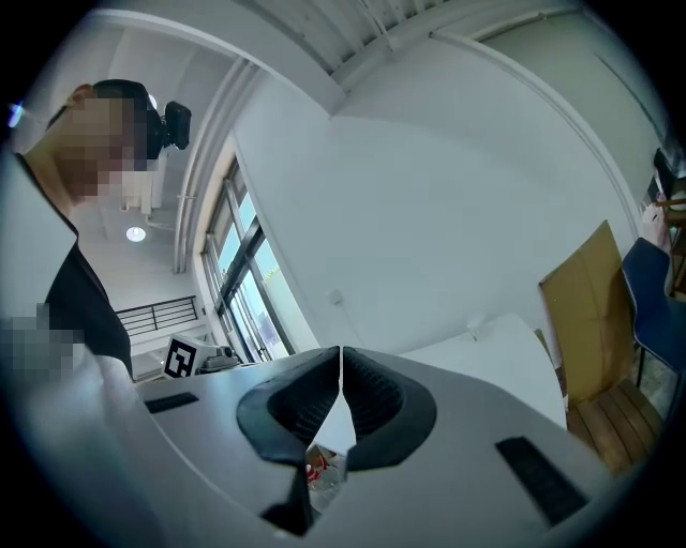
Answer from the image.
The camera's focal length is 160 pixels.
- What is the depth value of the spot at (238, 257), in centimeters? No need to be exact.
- 233 centimeters.
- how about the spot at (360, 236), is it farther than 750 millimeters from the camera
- Yes.
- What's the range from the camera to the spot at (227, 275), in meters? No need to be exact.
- 2.65 meters.
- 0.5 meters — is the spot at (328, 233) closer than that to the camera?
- No.
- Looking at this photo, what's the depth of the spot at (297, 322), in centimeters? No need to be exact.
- 185 centimeters.
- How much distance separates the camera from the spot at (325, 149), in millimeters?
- 1017 millimeters.
